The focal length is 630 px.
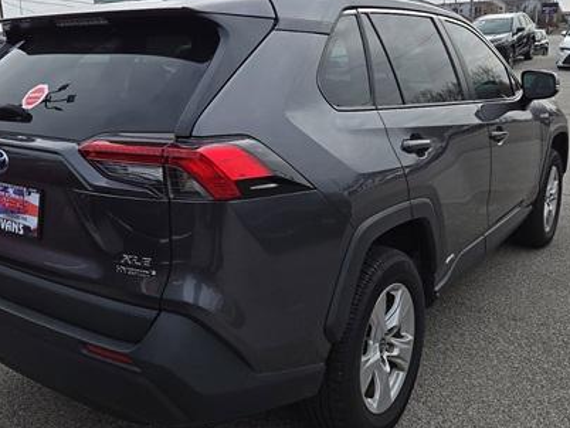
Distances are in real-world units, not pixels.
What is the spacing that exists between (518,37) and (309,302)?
2160cm

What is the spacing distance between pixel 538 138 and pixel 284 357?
3.04 metres

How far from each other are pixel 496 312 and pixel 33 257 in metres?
2.78

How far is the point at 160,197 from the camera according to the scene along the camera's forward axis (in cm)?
186

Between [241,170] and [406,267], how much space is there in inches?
41.8

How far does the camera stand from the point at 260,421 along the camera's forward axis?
281 centimetres

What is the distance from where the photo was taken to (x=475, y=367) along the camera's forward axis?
10.7 ft

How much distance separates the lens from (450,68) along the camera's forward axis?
3.41 metres

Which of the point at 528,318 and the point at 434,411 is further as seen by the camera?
the point at 528,318

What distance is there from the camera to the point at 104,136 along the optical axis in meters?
1.98

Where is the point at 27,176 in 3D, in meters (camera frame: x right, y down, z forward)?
(-0.87, -0.13, 2.08)

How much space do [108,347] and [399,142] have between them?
4.63ft

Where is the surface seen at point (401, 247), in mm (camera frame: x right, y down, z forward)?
(520, 147, 2901)

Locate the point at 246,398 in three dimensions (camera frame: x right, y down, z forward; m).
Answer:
(-0.13, 0.58, 2.04)

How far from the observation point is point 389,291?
2657 millimetres

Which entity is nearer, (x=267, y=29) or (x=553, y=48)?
(x=267, y=29)

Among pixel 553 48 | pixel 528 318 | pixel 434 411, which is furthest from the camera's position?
pixel 553 48

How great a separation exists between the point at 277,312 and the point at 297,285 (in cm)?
11

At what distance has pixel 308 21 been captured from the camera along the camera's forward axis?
2.34 meters

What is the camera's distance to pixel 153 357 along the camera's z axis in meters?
1.88

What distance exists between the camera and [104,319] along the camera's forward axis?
6.52 ft

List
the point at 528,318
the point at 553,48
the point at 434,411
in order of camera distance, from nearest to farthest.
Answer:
the point at 434,411, the point at 528,318, the point at 553,48

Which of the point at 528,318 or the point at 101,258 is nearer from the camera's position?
the point at 101,258
